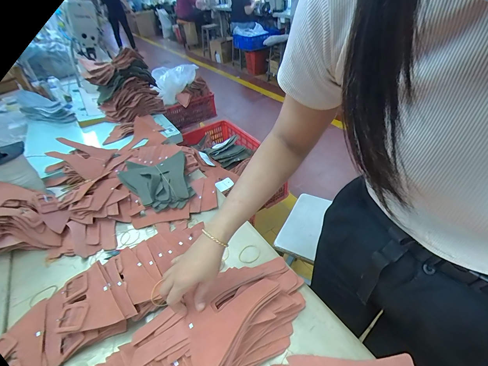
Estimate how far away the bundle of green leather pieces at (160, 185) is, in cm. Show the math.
Edges: (117, 175), (185, 161)
True span ≈ 20.6 cm
Span in the image = √((185 − 117)² + (175 − 161)²) = 69 px
Focal length ≈ 250 px
Distance = focal length × true span ÷ span in the image = 250 × 20.6 ÷ 69 = 74.6 cm
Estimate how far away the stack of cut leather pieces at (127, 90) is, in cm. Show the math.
Edges: (123, 48), (142, 115)
True span ≈ 29.0 cm
Span in the image = √((142 − 123)² + (115 − 48)²) = 70 px
Distance = focal length × true span ÷ span in the image = 250 × 29.0 ÷ 70 = 103.6 cm
